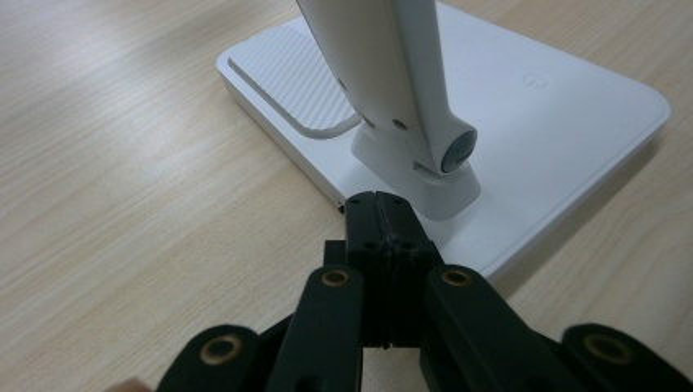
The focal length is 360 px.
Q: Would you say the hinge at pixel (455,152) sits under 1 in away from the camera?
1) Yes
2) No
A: 2)
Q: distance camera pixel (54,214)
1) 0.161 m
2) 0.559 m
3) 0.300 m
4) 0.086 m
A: 1)
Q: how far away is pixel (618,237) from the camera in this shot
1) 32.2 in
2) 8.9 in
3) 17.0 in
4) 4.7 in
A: 4)
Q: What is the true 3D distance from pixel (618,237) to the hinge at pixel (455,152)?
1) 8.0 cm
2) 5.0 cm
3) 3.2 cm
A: 1)
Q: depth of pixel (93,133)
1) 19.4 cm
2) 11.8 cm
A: 1)
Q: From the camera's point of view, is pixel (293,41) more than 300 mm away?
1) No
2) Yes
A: 1)
